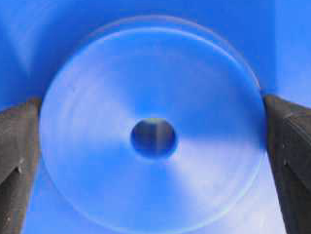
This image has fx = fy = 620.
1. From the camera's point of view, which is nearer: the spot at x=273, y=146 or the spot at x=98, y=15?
The spot at x=273, y=146, I think.
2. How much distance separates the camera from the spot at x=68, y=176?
Around 18.1 centimetres.
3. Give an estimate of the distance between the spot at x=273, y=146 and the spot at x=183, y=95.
Approximately 3.4 centimetres.
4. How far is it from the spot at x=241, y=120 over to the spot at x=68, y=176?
~5.2 centimetres
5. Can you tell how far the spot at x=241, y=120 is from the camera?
That's 17.4 centimetres.
